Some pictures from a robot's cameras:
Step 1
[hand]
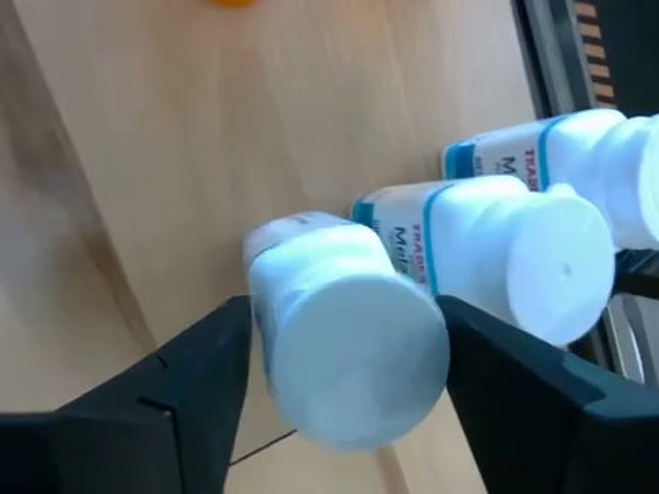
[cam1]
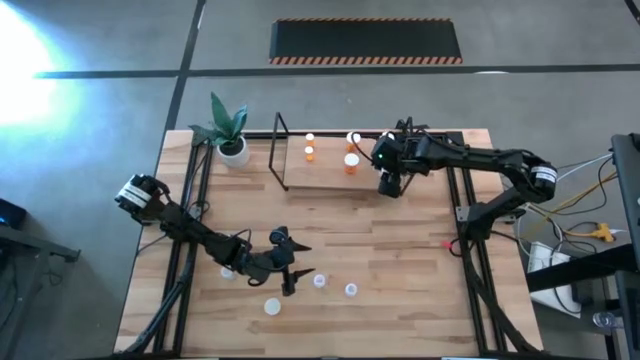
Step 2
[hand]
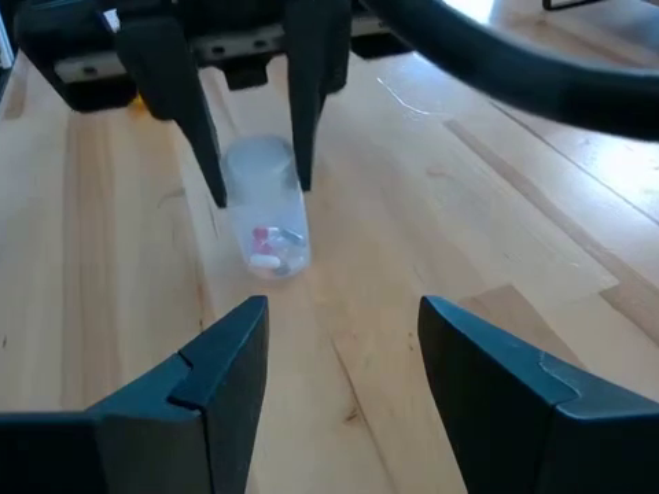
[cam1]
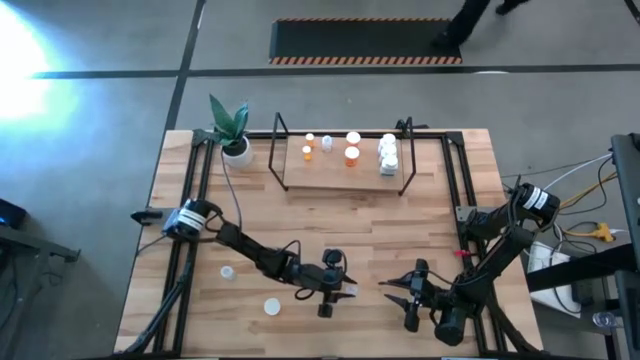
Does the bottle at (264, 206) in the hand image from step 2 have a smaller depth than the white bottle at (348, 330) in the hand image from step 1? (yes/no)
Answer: No.
